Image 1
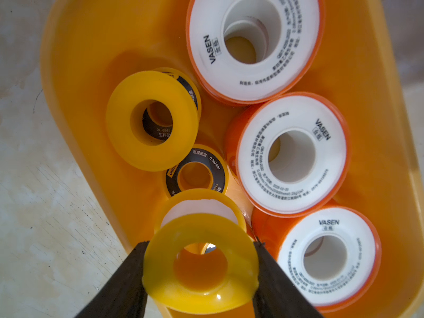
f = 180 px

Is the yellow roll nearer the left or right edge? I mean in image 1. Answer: Left.
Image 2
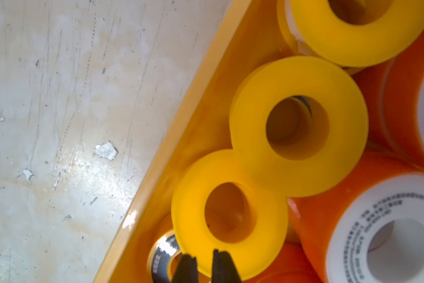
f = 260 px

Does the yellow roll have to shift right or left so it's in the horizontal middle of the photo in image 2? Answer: Left.
